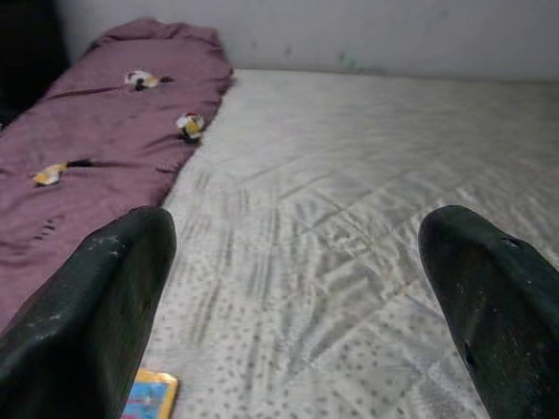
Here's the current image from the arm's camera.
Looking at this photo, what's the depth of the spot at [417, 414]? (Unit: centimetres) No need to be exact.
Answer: The spot at [417, 414] sits about 43 centimetres away.
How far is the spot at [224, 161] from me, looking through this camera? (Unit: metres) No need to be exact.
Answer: Around 0.84 metres.
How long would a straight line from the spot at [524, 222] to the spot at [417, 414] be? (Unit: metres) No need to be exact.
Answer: It's about 0.45 metres.
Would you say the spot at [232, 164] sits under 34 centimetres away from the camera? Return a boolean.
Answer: false
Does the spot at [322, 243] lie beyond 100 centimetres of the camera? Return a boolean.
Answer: false
